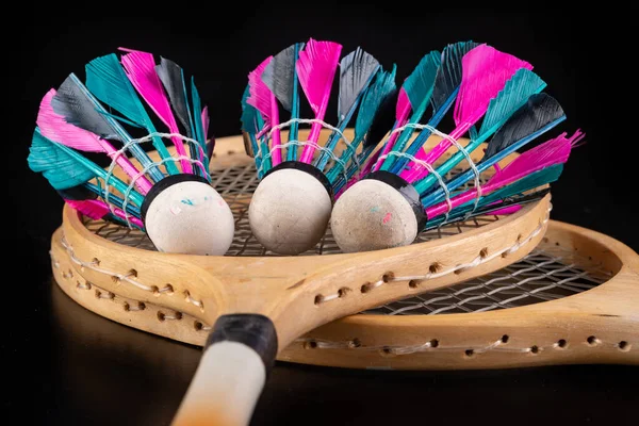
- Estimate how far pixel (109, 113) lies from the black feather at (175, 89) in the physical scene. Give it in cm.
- Around 2.2cm, point to point.
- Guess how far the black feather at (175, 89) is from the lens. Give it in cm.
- 43.5cm from the camera.
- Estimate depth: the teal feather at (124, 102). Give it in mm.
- Estimated at 432mm.
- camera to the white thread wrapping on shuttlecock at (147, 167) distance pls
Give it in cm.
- 41.1cm.
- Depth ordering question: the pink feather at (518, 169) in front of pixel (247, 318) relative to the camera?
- No.
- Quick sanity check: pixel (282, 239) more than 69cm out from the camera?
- No.
